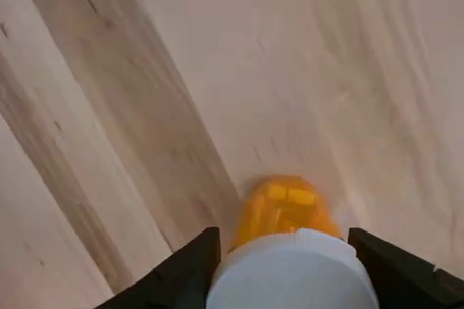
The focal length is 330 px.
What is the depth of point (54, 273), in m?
0.18
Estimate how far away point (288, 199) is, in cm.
12.6
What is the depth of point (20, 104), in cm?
15.0
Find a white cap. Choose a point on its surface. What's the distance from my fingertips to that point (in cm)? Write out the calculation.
Where the fingertips would meet: pixel (288, 241), depth: about 10.9 cm
White cap: pixel (294, 305), depth: about 7.8 cm
Ahead = object depth - fingertip depth = 7.8 - 10.9 = -3.1 cm
Right of the fingertips: about -0.2 cm
Down from the fingertips: about 1.0 cm
Distance = sqrt(ahead^2 + right^2 + down^2) = sqrt((-3.1)^2 + (-0.2)^2 + 1.0^2) = 3.3 cm
